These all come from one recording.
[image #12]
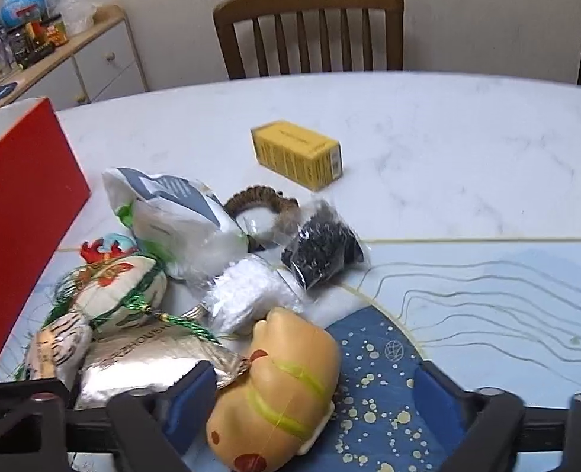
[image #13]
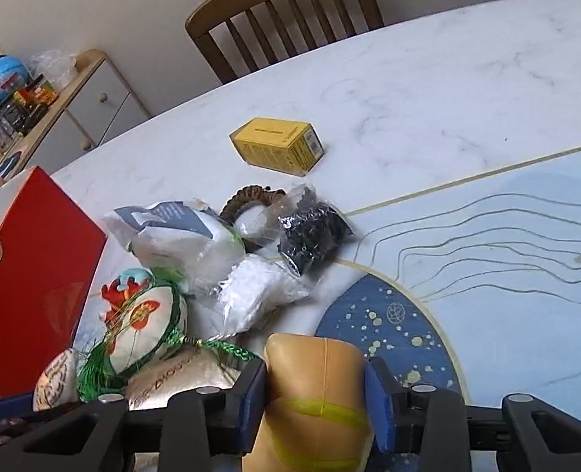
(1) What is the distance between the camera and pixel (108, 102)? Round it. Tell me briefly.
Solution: 109 cm from the camera.
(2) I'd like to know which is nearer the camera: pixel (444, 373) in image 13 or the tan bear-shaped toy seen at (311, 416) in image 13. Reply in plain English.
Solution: The tan bear-shaped toy seen at (311, 416) in image 13, I think.
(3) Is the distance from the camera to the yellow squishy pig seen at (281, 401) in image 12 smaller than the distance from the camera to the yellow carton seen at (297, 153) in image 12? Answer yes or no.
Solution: yes
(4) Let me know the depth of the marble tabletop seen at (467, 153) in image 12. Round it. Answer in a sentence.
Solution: The marble tabletop seen at (467, 153) in image 12 sits about 35 cm away.
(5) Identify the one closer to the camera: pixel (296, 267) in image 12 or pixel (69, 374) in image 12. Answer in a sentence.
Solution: Pixel (69, 374) in image 12 is in front.
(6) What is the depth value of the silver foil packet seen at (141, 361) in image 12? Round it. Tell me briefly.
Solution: Depth: 19 cm.
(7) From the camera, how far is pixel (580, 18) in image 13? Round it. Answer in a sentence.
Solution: I'd say 34 cm.
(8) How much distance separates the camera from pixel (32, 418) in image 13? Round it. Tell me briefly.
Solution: About 17 cm.
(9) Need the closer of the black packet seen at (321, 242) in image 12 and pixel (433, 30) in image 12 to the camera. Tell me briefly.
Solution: The black packet seen at (321, 242) in image 12.
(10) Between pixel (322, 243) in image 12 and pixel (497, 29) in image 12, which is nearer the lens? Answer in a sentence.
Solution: Pixel (322, 243) in image 12 is nearer the lens.
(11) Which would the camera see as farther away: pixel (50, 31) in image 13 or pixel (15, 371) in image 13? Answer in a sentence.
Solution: The farther one is pixel (50, 31) in image 13.
